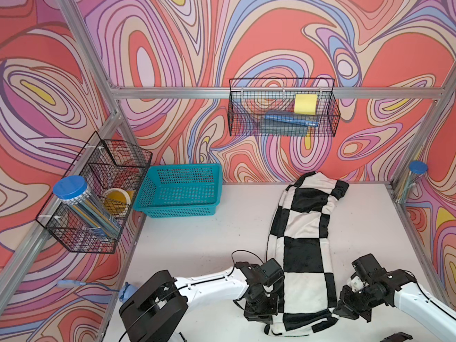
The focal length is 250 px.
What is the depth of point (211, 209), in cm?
105.0
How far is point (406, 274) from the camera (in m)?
0.612
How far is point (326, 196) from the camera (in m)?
1.131
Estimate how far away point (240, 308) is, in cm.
70.2
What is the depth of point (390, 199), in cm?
117.8
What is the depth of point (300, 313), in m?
0.834
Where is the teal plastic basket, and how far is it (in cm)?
(199, 192), 119.4 cm
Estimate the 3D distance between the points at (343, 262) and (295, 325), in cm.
31.3
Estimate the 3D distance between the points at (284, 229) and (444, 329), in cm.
63.2
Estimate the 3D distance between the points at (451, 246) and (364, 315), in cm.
45.5
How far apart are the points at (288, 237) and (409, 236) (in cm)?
51.0
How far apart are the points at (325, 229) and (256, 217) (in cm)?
29.5
